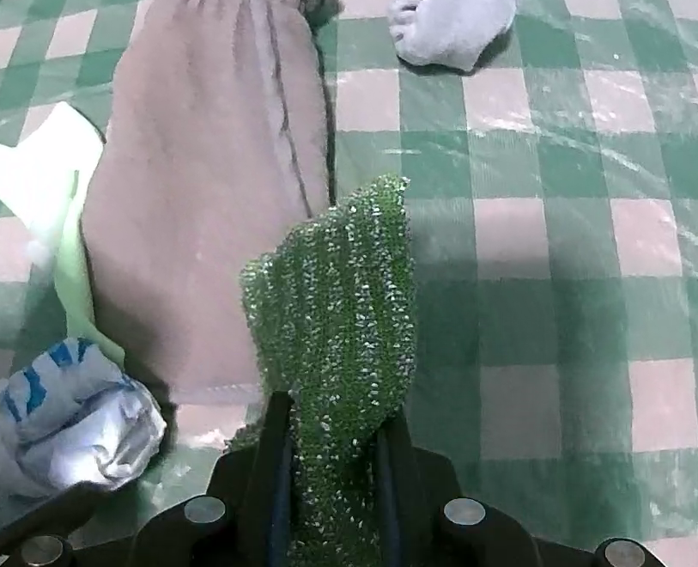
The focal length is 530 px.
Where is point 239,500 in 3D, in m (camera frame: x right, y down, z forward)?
(-0.018, 0.036, 0.081)

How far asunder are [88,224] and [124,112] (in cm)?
4.9

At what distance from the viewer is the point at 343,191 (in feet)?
0.73

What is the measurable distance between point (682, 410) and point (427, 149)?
0.15 meters

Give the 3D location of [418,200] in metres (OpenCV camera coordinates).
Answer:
(0.029, -0.035, 0.218)

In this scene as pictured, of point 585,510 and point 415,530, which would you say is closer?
point 415,530

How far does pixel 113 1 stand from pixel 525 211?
268 mm

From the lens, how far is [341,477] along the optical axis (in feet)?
0.33

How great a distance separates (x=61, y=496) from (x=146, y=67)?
170mm

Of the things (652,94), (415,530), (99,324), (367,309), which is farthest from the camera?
(652,94)

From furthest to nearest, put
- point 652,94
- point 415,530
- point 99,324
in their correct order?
point 652,94, point 99,324, point 415,530

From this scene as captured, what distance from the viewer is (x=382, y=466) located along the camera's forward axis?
0.09m

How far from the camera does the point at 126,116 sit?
0.20 meters

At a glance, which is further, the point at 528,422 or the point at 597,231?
the point at 597,231

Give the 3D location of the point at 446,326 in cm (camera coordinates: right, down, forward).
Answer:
(3.7, 1.6, 19.9)

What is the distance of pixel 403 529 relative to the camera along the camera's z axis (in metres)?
0.07

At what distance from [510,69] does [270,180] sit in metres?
0.13

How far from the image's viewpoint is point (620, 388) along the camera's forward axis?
7.05 inches

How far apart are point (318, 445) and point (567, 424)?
0.12 meters

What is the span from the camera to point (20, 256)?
229 mm

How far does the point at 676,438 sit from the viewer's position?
16.8 cm

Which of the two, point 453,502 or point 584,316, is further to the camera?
point 584,316

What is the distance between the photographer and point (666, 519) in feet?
0.52
